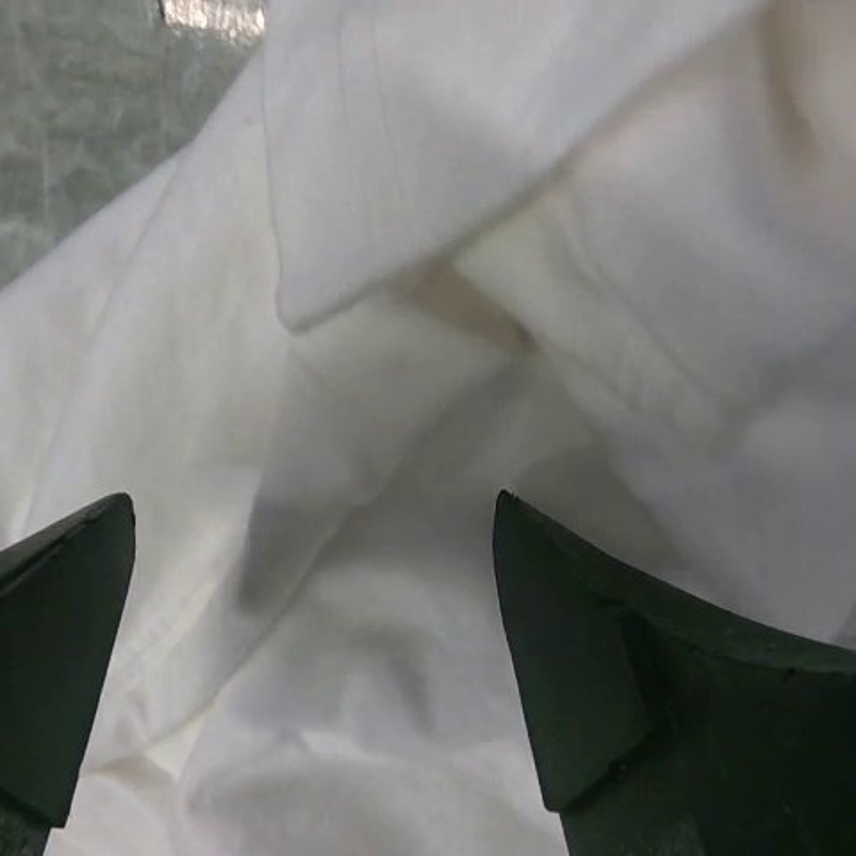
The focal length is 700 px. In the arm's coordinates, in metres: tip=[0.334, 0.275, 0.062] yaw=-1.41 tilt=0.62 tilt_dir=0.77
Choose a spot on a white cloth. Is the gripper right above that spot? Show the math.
White cloth: pixel (557, 250)
Spot straight below the gripper: (337, 483)
Error right in the picture: about 0.042 m
Error up in the picture: about 0.053 m
Picture right, in the arm's axes = (cos(yaw), sin(yaw)) = (cos(-1.41), sin(-1.41)) = (0.160, -0.987)
Picture up, in the arm's axes = (-sin(yaw), cos(yaw)) = (0.987, 0.160)
Move = error right * picture right + error up * picture up = 0.042 * (0.160, -0.987) + 0.053 * (0.987, 0.160) = (0.059, -0.033) m
New position = tip + move = (0.334, 0.275) + (0.059, -0.033) = (0.393, 0.242) m
Length of the move = sqrt(0.059^2 + (-0.033)^2) = 0.068 m
Lined up (within 0.02 m)? 0.068 >= 0.02, so no
